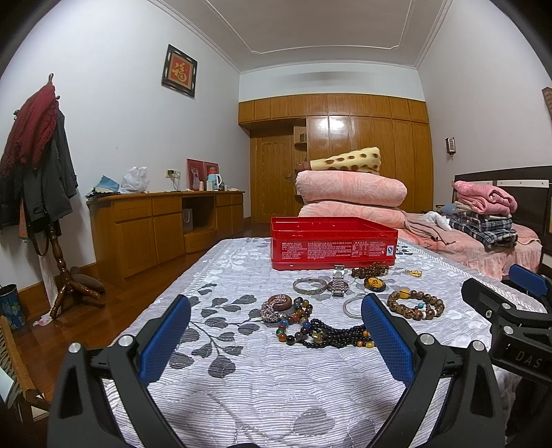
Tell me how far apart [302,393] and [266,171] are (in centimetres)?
434.2

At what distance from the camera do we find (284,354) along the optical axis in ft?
0.520

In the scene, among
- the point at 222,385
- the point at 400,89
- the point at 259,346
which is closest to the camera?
the point at 222,385

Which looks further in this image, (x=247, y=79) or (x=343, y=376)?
(x=247, y=79)

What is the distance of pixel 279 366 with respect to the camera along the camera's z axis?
0.142m

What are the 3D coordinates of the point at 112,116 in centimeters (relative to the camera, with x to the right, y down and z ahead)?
(-152.8, -110.6, 130.5)

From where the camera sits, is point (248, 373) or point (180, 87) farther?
point (180, 87)

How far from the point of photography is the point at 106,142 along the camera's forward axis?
1319 millimetres

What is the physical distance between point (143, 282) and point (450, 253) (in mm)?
2016

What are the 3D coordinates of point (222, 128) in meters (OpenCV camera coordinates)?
(-0.914, -1.808, 3.179)

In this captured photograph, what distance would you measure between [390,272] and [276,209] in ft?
13.078

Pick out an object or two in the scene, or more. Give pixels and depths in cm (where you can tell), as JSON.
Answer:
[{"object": "wooden dresser", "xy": [156, 227], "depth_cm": 157.5}, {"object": "silver bangle", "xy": [309, 285]}, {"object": "watch", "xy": [338, 283], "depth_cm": 28.8}, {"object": "amber pendant", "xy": [374, 284], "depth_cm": 27.8}, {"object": "black bead string", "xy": [335, 334]}, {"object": "brown bead bracelet", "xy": [415, 305]}]

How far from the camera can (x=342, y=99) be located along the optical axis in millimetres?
3077

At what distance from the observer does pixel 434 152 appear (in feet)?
8.959

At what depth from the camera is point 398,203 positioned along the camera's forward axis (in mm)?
1065

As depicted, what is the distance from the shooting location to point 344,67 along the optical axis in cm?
293.9

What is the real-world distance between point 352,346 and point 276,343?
6.9 centimetres

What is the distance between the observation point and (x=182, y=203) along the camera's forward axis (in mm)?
2107
